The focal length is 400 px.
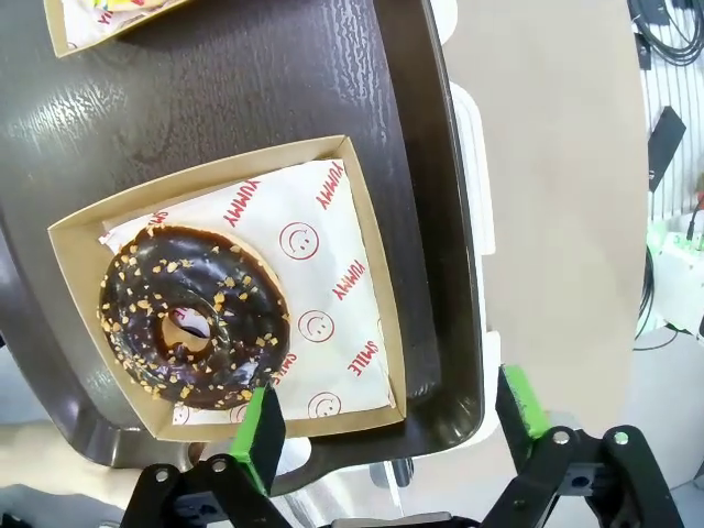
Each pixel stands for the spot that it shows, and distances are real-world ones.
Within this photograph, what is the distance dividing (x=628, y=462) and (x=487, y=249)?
32.8 cm

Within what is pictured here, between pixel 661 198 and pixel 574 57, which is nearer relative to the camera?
pixel 574 57

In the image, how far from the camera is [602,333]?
0.479 metres

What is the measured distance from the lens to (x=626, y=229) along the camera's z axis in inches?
16.57

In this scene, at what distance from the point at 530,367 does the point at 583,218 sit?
0.210 m

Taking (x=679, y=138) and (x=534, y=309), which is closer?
(x=534, y=309)

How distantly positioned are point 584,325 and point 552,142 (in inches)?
9.87

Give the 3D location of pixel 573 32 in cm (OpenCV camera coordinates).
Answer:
(24.0, -25.6, 32.9)

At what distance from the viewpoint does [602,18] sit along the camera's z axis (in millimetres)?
320

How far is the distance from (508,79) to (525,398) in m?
0.345

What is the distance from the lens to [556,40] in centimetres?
33.3

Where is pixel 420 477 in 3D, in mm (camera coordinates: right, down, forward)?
(109, 325, 559)

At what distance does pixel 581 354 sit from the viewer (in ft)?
1.604

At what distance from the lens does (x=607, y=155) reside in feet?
1.258

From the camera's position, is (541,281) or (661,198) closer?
(541,281)

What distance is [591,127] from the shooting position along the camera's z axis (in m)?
0.371

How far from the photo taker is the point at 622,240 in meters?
0.426
